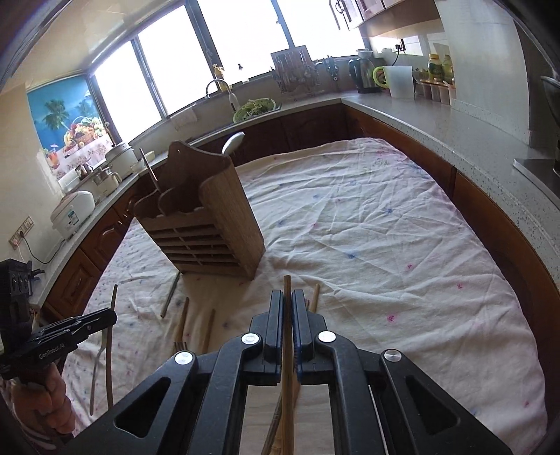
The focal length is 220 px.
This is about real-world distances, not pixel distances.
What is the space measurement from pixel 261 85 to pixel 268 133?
63.1 cm

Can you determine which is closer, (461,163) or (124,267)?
(461,163)

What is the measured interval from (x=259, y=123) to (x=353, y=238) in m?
1.061

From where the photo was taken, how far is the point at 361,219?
11.60 inches

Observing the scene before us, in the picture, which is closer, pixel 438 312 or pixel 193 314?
pixel 438 312

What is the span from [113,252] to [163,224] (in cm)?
112.9

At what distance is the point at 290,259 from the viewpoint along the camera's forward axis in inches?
10.91

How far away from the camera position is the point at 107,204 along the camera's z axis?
3.157 ft

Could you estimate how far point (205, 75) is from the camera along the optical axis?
140.3 centimetres

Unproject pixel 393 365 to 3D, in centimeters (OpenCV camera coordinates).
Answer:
(3.9, 4.5, 6.0)

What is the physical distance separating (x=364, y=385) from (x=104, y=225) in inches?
55.02

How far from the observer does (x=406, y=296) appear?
19.0cm

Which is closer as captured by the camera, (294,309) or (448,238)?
(294,309)

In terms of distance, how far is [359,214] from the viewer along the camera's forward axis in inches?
12.02

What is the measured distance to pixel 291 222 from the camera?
33.8 centimetres

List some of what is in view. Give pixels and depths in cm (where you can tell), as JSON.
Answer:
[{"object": "rice cooker", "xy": [72, 214]}, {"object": "kettle", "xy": [364, 75], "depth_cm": 89.6}]

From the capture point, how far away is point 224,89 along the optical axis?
52.71 inches

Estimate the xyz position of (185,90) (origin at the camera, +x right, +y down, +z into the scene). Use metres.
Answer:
(-0.912, -1.382, 1.482)
